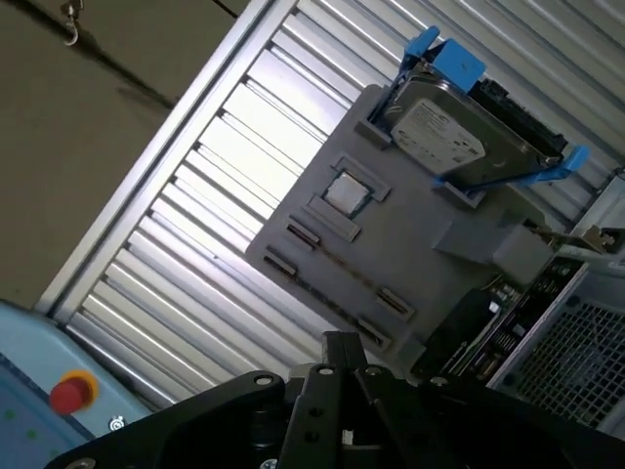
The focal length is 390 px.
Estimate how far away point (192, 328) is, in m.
0.383
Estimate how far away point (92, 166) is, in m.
1.153
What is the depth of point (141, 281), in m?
0.380
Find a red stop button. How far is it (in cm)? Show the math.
Position in the image: (72, 395)
Edge pixels: (62, 380), (77, 409)
Size in the image = sqrt((77 - 62)**2 + (409 - 380)**2) = 33 px
Actual size ~ 2.8 cm
Distance = focal length * actual size / size in the image = 390 * 2.8 / 33 = 33.1 cm
